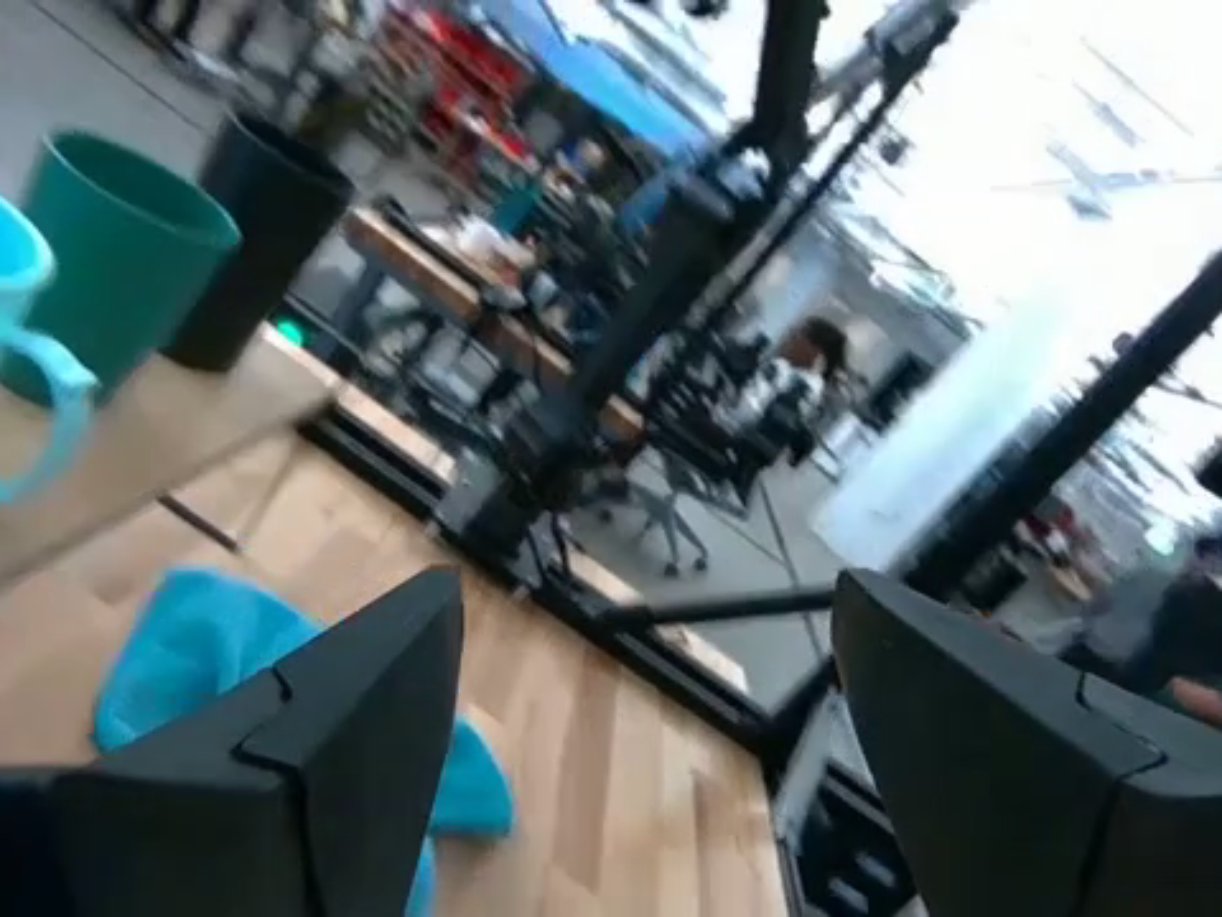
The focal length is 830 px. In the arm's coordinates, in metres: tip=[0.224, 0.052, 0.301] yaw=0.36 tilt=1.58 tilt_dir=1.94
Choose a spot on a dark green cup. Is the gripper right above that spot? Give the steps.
Dark green cup: at (138, 233)
Where the gripper would land: below the picture
Error right in the picture ≈ -0.172 m
Error up in the picture ≈ 0.231 m
Picture right, in the arm's axes = (cos(yaw), sin(yaw)) = (cos(0.36), sin(0.36)) = (0.936, 0.352)
Picture up, in the arm's axes = (-sin(yaw), cos(yaw)) = (-0.352, 0.936)
Move = error right · picture right + error up · picture up = -0.172 · (0.936, 0.352) + 0.231 · (-0.352, 0.936) = (-0.242, 0.156) m
New position = tip + move = (0.224, 0.052) + (-0.242, 0.156) = (-0.018, 0.208) m
Length of the move = √((-0.242)² + 0.156²) = 0.288 m
Lined up (within 0.02 m)? 0.288 ≥ 0.02, so no
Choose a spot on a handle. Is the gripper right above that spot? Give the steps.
Handle: at (70, 380)
Where the gripper would land: below the picture
Error right in the picture ≈ -0.133 m
Error up in the picture ≈ 0.142 m
Picture right, in the arm's axes = (cos(yaw), sin(yaw)) = (cos(0.36), sin(0.36)) = (0.936, 0.352)
Picture up, in the arm's axes = (-sin(yaw), cos(yaw)) = (-0.352, 0.936)
Move = error right · picture right + error up · picture up = -0.133 · (0.936, 0.352) + 0.142 · (-0.352, 0.936) = (-0.174, 0.086) m
New position = tip + move = (0.224, 0.052) + (-0.174, 0.086) = (0.050, 0.138) m
Length of the move = √((-0.174)² + 0.086²) = 0.194 m
Lined up (within 0.02 m)? 0.194 ≥ 0.02, so no
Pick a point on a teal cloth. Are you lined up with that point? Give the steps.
Teal cloth: at (217, 627)
Where the gripper would land: below the picture
Error right in the picture ≈ -0.072 m
Error up in the picture ≈ 0.324 m
Picture right, in the arm's axes = (cos(yaw), sin(yaw)) = (cos(0.36), sin(0.36)) = (0.936, 0.352)
Picture up, in the arm's axes = (-sin(yaw), cos(yaw)) = (-0.352, 0.936)
Move = error right · picture right + error up · picture up = -0.072 · (0.936, 0.352) + 0.324 · (-0.352, 0.936) = (-0.181, 0.278) m
New position = tip + move = (0.224, 0.052) + (-0.181, 0.278) = (0.043, 0.330) m
Length of the move = √((-0.181)² + 0.278²) = 0.332 m
Lined up (within 0.02 m)? 0.332 ≥ 0.02, so no
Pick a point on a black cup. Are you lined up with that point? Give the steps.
Black cup: at (281, 187)
Where the gripper would land: below the picture
Error right in the picture ≈ -0.166 m
Error up in the picture ≈ 0.341 m
Picture right, in the arm's axes = (cos(yaw), sin(yaw)) = (cos(0.36), sin(0.36)) = (0.936, 0.352)
Picture up, in the arm's axes = (-sin(yaw), cos(yaw)) = (-0.352, 0.936)
Move = error right · picture right + error up · picture up = -0.166 · (0.936, 0.352) + 0.341 · (-0.352, 0.936) = (-0.275, 0.261) m
New position = tip + move = (0.224, 0.052) + (-0.275, 0.261) = (-0.051, 0.313) m
Length of the move = √((-0.275)² + 0.261²) = 0.379 m
Lined up (within 0.02 m)? 0.379 ≥ 0.02, so no
